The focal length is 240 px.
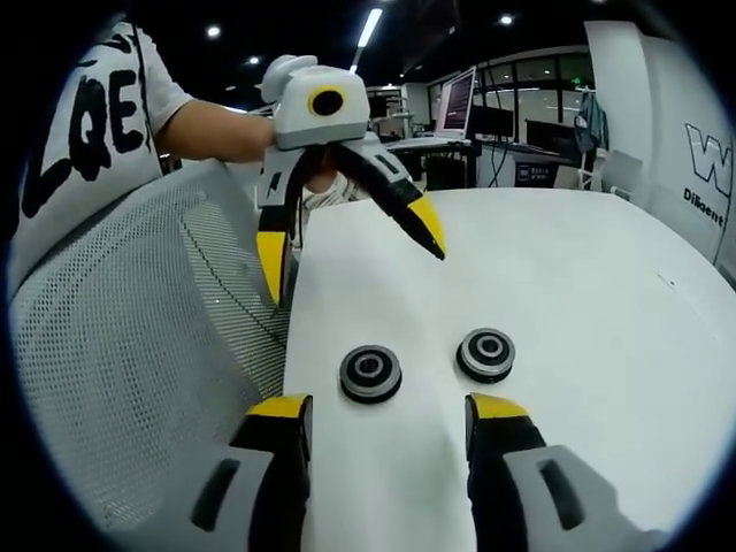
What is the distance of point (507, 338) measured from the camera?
16.3 cm

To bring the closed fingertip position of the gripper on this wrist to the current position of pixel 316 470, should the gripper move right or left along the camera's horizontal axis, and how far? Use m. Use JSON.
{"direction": "left", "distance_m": 0.043}

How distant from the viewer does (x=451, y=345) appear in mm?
189

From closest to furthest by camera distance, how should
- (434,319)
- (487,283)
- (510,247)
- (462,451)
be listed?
1. (462,451)
2. (434,319)
3. (487,283)
4. (510,247)

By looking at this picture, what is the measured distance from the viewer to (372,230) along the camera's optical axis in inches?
15.14

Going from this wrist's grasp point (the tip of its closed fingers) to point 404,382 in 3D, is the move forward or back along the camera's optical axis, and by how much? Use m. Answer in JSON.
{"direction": "forward", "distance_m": 0.042}

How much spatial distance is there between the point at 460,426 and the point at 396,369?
0.06 m

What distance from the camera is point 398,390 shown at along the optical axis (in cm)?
16.2

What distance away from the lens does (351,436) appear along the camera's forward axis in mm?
135

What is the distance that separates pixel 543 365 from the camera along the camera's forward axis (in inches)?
6.16

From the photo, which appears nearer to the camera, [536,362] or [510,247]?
[536,362]

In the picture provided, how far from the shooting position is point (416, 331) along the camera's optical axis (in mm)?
206

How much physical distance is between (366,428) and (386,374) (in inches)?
1.59

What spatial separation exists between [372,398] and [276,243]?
12.5cm

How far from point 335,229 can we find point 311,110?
0.27 m

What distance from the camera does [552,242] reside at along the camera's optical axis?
1.029ft

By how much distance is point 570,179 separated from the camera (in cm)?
160.5

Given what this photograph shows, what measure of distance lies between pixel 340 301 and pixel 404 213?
12.1 centimetres

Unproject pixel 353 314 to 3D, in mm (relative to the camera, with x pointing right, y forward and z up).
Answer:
(-25, 233, -32)

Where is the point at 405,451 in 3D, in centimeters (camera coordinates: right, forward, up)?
(1.6, 12.4, -10.5)

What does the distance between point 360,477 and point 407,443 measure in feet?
0.12

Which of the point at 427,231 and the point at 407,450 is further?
the point at 427,231

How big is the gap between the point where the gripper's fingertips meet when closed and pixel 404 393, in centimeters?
4.0

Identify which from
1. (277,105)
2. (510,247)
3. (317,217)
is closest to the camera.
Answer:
(277,105)

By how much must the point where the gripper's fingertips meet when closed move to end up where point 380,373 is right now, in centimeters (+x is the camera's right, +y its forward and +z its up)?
(-0.4, 3.1, 0.0)

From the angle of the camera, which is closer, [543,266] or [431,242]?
[431,242]

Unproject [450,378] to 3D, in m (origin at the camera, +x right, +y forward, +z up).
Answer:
(0.052, 0.164, -0.071)
